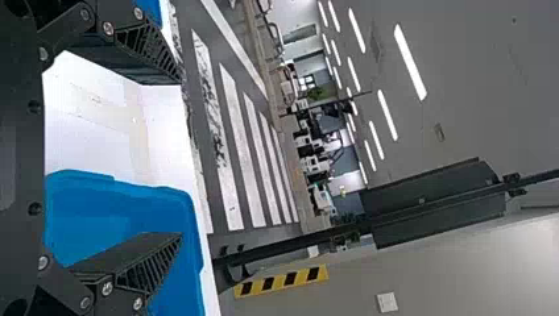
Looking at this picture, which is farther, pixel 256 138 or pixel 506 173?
pixel 256 138

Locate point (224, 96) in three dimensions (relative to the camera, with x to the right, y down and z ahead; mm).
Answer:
(-758, -770, 3671)

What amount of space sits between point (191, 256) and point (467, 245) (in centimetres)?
226.0

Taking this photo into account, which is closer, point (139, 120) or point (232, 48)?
point (139, 120)

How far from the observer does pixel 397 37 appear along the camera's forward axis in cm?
454.1

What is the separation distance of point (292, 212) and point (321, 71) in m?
3.655

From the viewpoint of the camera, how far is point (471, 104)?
313.9cm

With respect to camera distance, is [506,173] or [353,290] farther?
[506,173]

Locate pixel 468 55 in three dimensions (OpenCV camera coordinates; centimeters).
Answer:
(189.7, -103.8, 291.5)

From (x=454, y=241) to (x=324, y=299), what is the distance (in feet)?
3.472

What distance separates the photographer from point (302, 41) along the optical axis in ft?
24.182

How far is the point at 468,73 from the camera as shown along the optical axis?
3.001 meters

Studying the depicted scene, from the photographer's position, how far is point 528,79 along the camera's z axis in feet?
7.340

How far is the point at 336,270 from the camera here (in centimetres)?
223.0

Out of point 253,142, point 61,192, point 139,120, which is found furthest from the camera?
point 253,142

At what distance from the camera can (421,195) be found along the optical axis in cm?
157.3

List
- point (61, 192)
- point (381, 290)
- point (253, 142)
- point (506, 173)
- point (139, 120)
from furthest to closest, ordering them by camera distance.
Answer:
point (253, 142) → point (506, 173) → point (381, 290) → point (139, 120) → point (61, 192)

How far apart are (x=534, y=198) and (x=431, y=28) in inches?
87.22

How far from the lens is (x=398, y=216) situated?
5.011ft

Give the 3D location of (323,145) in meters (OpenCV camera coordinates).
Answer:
(1.052, -0.298, 7.610)

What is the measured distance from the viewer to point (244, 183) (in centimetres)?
347.8

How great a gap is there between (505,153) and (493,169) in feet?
1.060

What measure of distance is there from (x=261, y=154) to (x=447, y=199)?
11.457 feet
